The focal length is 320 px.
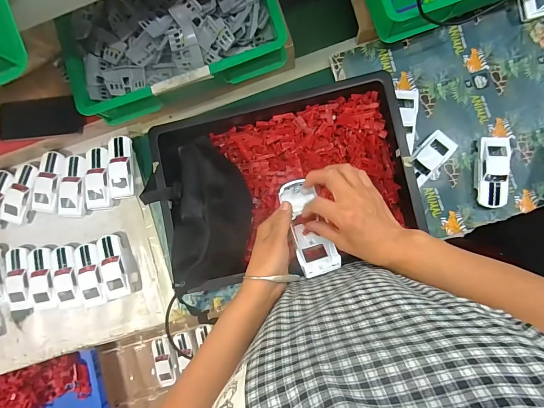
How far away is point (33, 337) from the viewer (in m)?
0.727

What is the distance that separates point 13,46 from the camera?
12.81 inches

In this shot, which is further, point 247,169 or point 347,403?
point 247,169

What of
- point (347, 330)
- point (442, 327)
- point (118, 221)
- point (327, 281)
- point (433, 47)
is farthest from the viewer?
point (118, 221)

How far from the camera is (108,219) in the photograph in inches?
28.12

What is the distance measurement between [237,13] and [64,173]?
1.622 feet

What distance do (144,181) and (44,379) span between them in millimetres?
751

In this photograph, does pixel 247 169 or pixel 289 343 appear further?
pixel 247 169

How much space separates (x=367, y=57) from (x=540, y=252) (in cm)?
53.8

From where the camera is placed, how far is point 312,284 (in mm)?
388

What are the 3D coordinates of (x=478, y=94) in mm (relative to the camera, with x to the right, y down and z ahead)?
(402, -214, 633)

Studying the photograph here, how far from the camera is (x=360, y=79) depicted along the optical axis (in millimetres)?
584

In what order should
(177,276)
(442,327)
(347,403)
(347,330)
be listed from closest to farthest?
1. (347,403)
2. (442,327)
3. (347,330)
4. (177,276)

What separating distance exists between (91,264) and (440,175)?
739mm

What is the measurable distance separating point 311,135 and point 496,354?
0.481 meters

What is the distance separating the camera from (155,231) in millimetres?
701

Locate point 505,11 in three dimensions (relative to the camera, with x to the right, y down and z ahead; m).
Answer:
(0.445, -0.367, 0.620)

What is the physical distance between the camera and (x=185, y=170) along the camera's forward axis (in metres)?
0.606

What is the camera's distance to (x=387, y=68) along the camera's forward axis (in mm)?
651

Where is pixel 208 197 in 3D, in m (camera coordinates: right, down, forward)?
(-0.111, -0.012, 0.563)

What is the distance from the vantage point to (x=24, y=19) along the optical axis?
342 mm

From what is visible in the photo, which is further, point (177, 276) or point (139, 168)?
point (139, 168)

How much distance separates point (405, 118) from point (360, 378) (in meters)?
0.541
